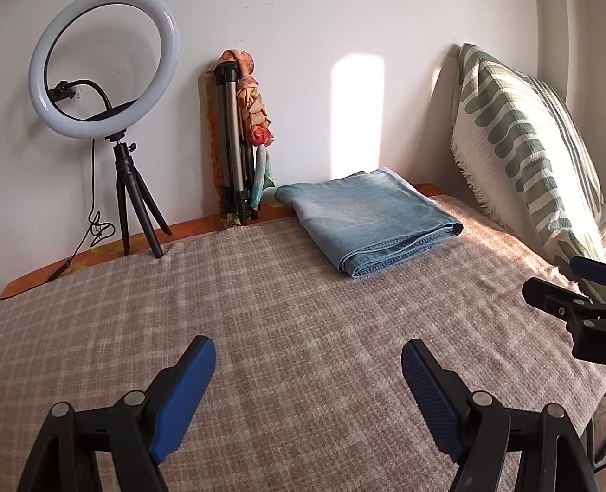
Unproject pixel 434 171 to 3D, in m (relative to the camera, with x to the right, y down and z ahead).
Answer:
(0.376, -0.219, 0.743)

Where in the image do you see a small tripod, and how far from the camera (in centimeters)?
[104, 67], 35.2 centimeters

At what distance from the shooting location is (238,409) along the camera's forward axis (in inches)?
9.51

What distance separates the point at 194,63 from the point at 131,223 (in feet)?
1.147

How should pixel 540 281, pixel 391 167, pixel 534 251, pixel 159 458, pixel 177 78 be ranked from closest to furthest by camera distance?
pixel 159 458
pixel 540 281
pixel 177 78
pixel 534 251
pixel 391 167

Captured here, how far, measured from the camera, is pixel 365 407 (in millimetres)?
241

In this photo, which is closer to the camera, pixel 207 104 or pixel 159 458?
pixel 159 458

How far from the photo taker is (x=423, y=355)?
0.094m

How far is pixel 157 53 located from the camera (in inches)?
15.09

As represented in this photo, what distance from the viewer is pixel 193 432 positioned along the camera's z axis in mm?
217

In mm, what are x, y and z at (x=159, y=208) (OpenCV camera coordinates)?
(-302, -83, 545)

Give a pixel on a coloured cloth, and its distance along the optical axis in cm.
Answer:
(249, 105), 44.0 cm

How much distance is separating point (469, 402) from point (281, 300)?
1.041 feet

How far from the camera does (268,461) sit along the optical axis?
19.8 cm

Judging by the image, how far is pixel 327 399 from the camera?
0.251 meters

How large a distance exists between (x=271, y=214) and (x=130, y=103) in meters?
0.356

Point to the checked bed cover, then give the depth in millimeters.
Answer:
(289, 322), 340 millimeters

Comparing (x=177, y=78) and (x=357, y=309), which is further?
(x=177, y=78)

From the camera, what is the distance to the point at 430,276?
407 mm

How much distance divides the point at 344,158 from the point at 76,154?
1.919 ft
